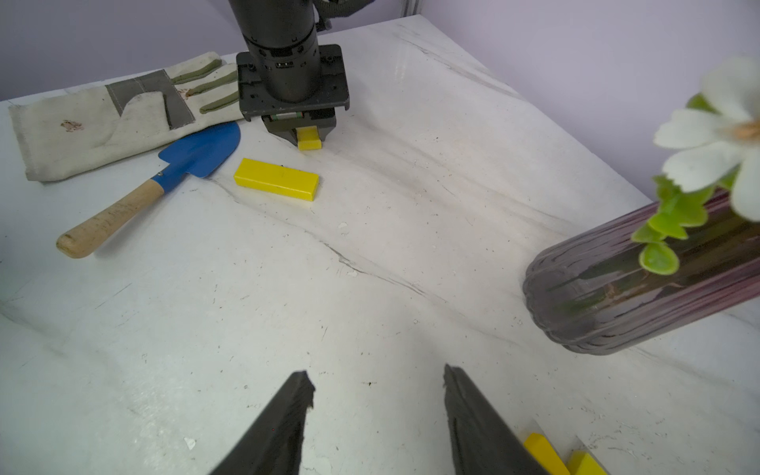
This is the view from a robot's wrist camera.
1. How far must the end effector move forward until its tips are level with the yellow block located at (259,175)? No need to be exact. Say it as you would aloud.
Ten inches.
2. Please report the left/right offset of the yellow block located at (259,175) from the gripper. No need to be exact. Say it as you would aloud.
Left five inches.
